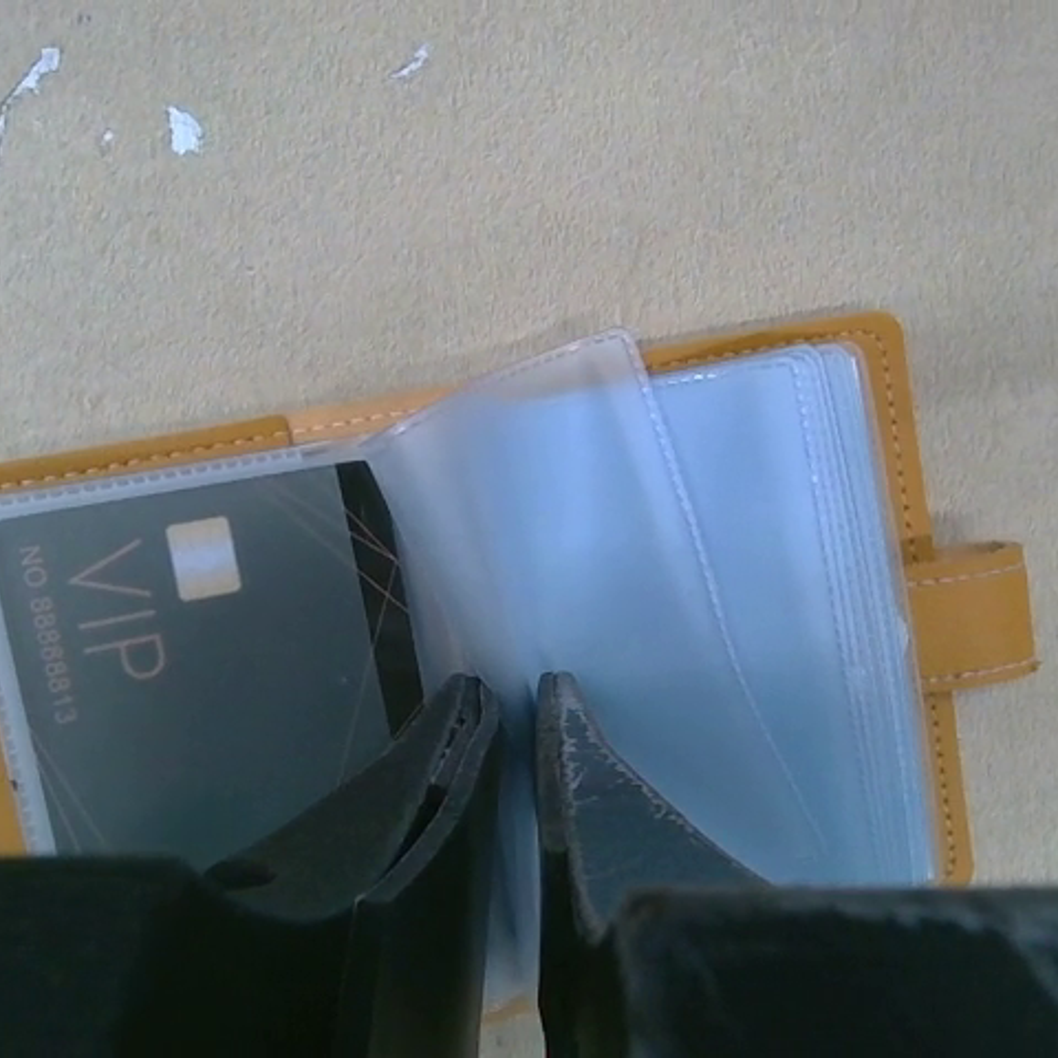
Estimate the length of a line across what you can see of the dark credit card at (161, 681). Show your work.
Actual span ≈ 5.5 cm
Opposite edges: (24, 707), (410, 634)
Span in the image = √((410 − 24)² + (707 − 634)²) = 393 px
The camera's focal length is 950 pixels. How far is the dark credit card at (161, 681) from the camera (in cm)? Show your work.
Depth = focal length × actual span ÷ span in the image = 950 × 5.5 ÷ 393 = 13.3 cm
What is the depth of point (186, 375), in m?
0.145
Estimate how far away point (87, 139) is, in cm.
14.0
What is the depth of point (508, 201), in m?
0.151
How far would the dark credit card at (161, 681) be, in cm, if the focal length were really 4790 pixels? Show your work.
Depth = focal length × actual span ÷ span in the image = 4790 × 5.5 ÷ 393 = 67.0 cm
